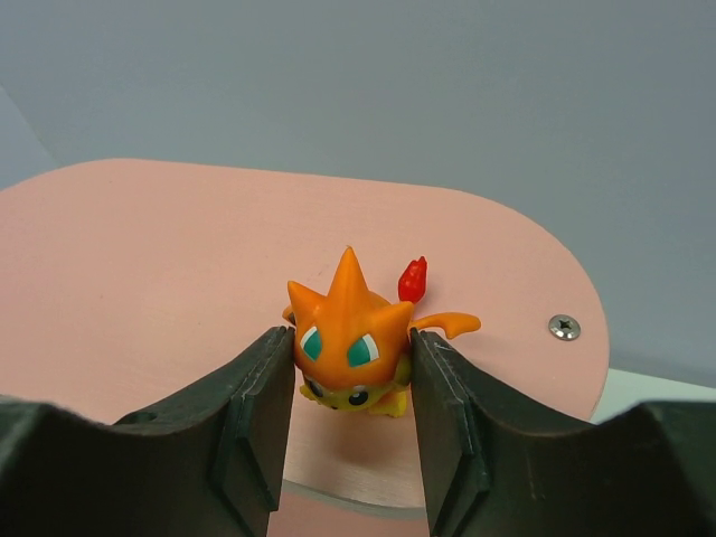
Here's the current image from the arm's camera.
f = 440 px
Of point <111, 93> and the orange figurine seen at <349, 337>, is the latter farther from the camera? Write 1 for yes and 0 for no.
0
what is distance of point <182, 234> to the camera
Report lengths in mm. Number only.
255
Is point <703, 429> further away from the camera than point <275, 68>? Write 1 for yes and 0 for no.
0
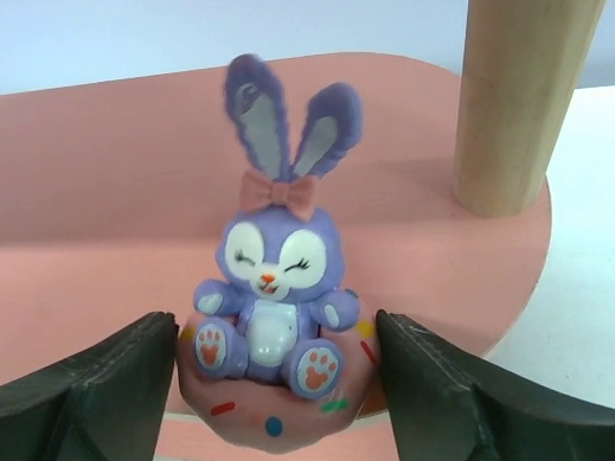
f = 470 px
Of the wooden post seen at <518, 82> and the pink board seen at <44, 199>, is the latter farther from the camera? Write 1 for yes and 0 for no.
1
what is distance of the upright purple bunny seen at <275, 283> to the camera
Report lengths in mm. Number only.
124
Is point <480, 211> further away from the camera than point <495, 50>? Write 1 for yes and 0 for no.
1
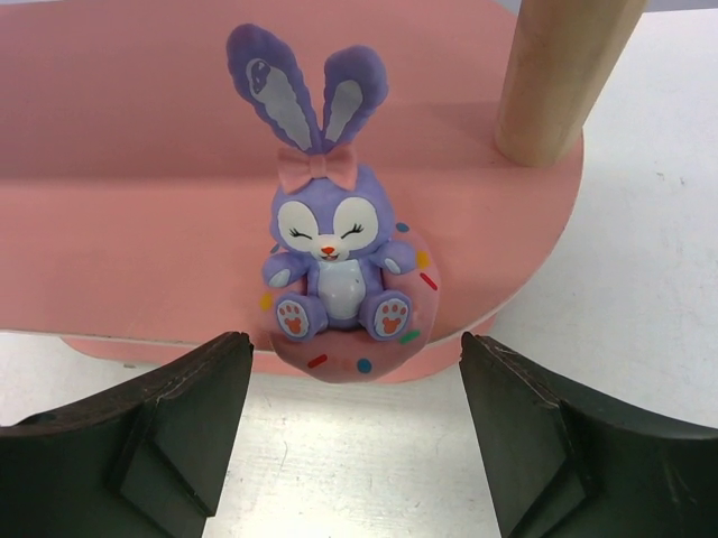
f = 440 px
Of point <343, 500> and the light wooden post seen at <561, 73>, is the latter farther from the camera? Write 1 for yes and 0 for no.
0
what is distance of point <552, 482> to the camera
Report lengths in mm. Number only.
78
Is point <24, 340> further away from the camera than the purple bunny seen at <333, 263>? Write 1 for yes and 0 for no.
1
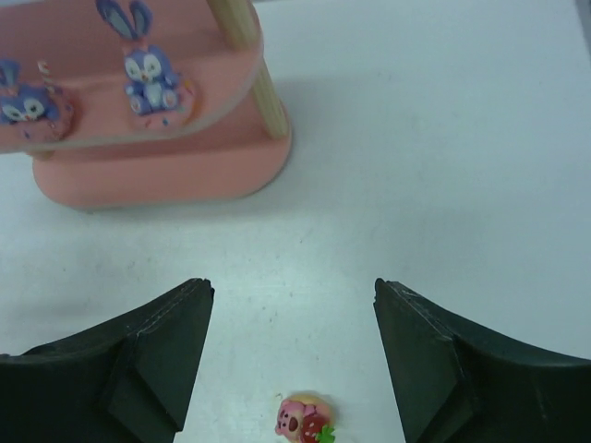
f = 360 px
Of point <579, 183> and the wooden post seen at <247, 37>, is the latter farther from the camera? Write 1 for yes and 0 for no.
0
what is distance of point <472, 195> to the camera
Report lengths in mm. Number only.
448
Is point <496, 389> further away from the camera than point <441, 220>? Write 1 for yes and 0 for no.
0
